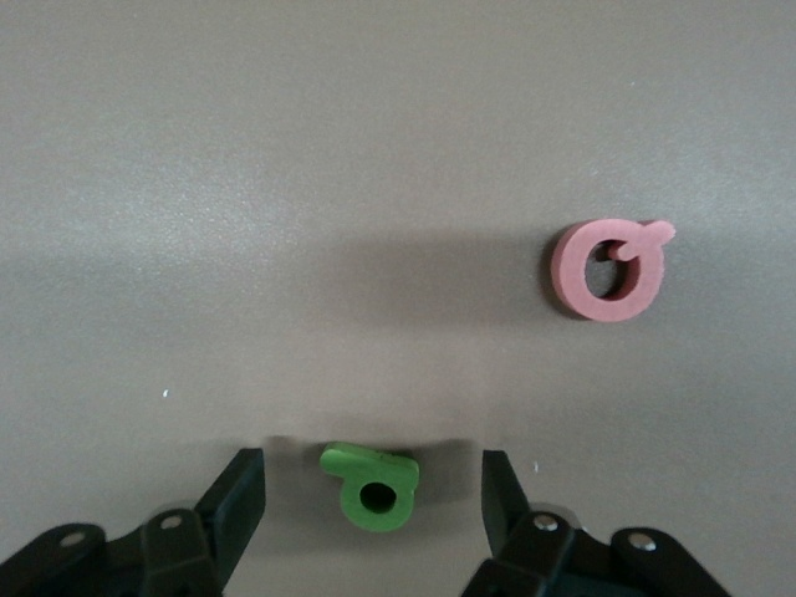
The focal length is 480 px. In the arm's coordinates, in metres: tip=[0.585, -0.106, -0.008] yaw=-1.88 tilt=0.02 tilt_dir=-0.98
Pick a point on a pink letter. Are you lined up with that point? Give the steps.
Pink letter: at (610, 270)
Where the gripper would land: (371, 485)
Offset right in the picture ≈ 0.079 m
Offset up in the picture ≈ 0.071 m
Picture right, in the arm's axes = (cos(yaw), sin(yaw)) = (cos(-1.88), sin(-1.88)) = (-0.304, -0.953)
Picture up, in the arm's axes = (-sin(yaw), cos(yaw)) = (0.953, -0.304)
Move = offset right · picture right + offset up · picture up = 0.079 · (-0.304, -0.953) + 0.071 · (0.953, -0.304) = (0.044, -0.097) m
New position = tip + move = (0.585, -0.106) + (0.044, -0.097) = (0.629, -0.203) m
Distance to move = √(0.044² + (-0.097)²) = 0.107 m
Lined up (within 0.02 m)? 0.107 ≥ 0.02, so no
